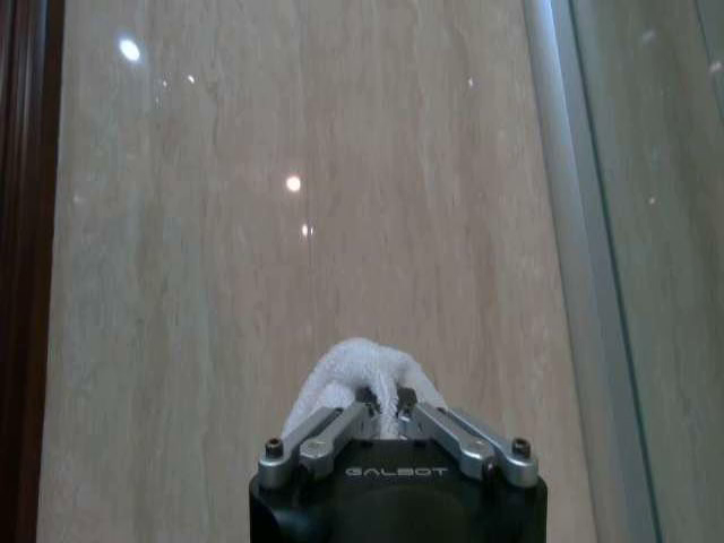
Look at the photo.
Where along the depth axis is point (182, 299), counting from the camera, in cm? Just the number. 32.7
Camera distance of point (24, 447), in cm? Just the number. 29.4
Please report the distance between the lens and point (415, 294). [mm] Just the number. 344
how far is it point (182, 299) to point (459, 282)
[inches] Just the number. 10.1
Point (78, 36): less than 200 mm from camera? No.
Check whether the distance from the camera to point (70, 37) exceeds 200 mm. Yes.
